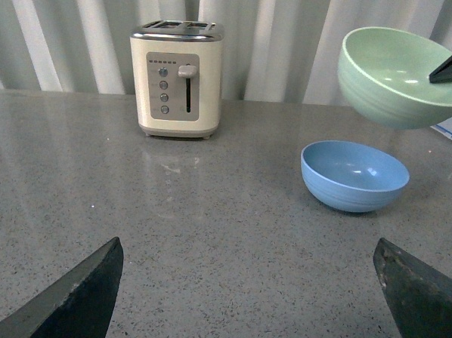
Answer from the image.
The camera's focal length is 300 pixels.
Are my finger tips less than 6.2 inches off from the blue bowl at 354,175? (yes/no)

no

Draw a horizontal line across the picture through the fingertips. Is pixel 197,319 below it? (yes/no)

yes

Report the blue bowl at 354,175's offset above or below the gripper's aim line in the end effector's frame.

5.4 inches down

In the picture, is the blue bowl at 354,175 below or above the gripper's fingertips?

above

